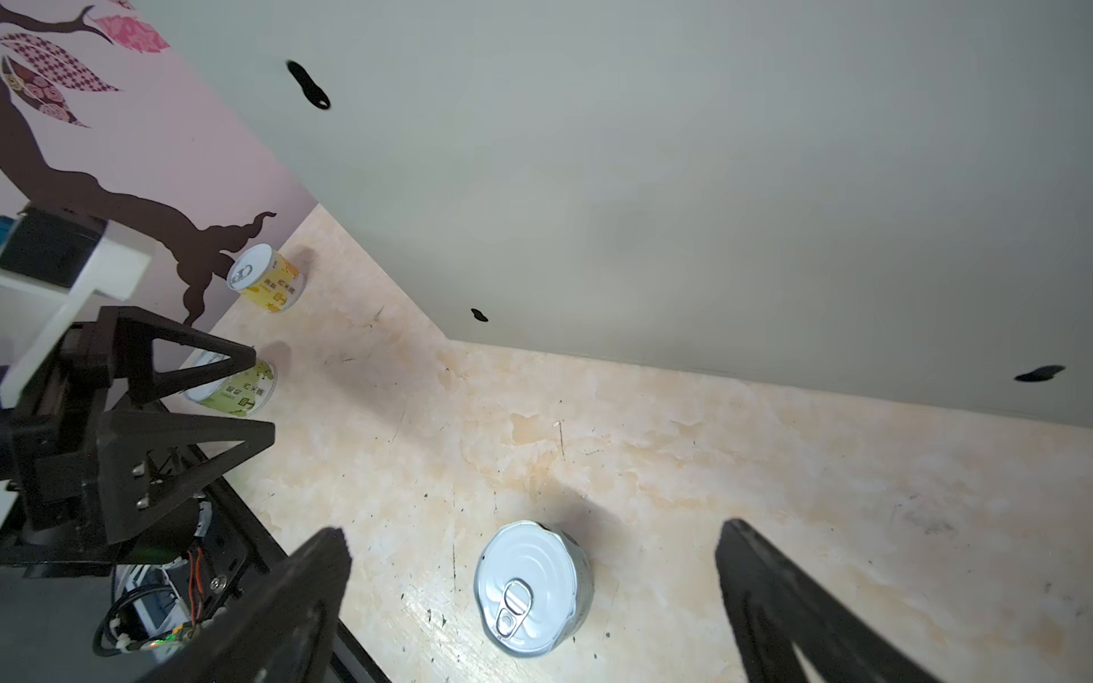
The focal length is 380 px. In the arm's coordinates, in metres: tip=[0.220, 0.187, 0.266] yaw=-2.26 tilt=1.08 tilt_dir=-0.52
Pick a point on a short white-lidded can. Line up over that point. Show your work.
Short white-lidded can: at (533, 575)
Going straight down, the gripper lands at: (624, 576)
Gap right in the picture: about -0.056 m
Gap up in the picture: about 0.000 m
Picture right, in the arm's axes = (cos(yaw), sin(yaw)) = (cos(-2.26), sin(-2.26)) = (-0.636, -0.772)
Picture up, in the arm's axes = (-sin(yaw), cos(yaw)) = (0.772, -0.636)
Move = gap right * picture right + gap up * picture up = -0.056 * (-0.636, -0.772) + 0.000 * (0.772, -0.636) = (0.036, 0.043) m
Target = tip + move = (0.220, 0.187) + (0.036, 0.043) = (0.256, 0.230) m
Distance to move = sqrt(0.036^2 + 0.043^2) = 0.056 m
Lined up already (within 0.02 m)? 0.056 >= 0.02, so no
